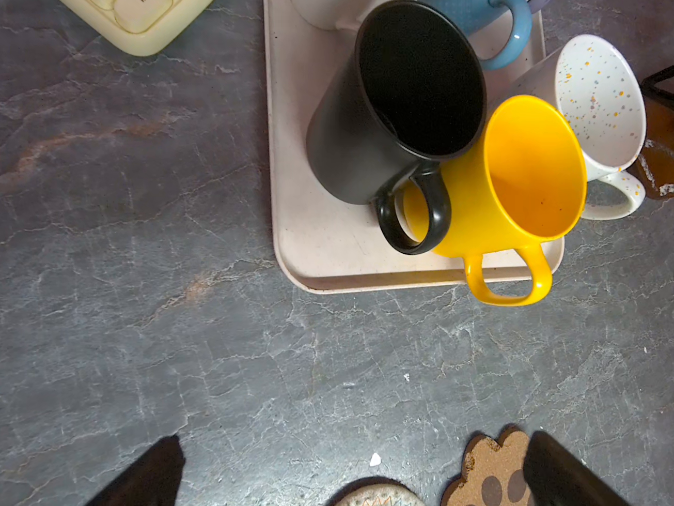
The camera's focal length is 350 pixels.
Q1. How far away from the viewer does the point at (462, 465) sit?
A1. 27.6 centimetres

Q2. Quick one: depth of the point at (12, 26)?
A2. 21.3 centimetres

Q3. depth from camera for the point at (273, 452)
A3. 23.3 centimetres

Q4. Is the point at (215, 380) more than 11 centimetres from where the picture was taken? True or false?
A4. True

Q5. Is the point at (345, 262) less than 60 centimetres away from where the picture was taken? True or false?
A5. True

